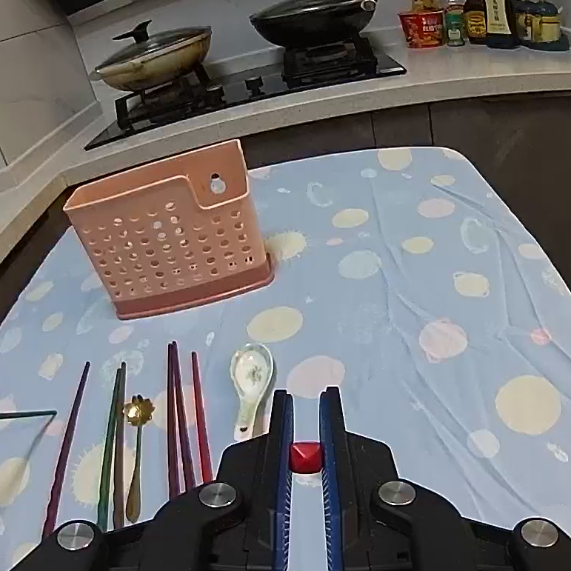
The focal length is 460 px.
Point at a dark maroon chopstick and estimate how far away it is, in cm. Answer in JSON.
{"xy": [64, 454], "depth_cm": 34.5}
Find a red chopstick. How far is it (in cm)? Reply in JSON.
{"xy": [200, 410], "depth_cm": 36.2}
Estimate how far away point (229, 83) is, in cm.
115.3
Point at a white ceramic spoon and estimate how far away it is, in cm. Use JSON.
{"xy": [253, 361], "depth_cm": 39.2}
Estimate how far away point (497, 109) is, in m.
0.84
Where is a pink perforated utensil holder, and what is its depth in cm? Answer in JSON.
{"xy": [171, 230], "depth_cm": 42.8}
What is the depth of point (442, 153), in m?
0.66
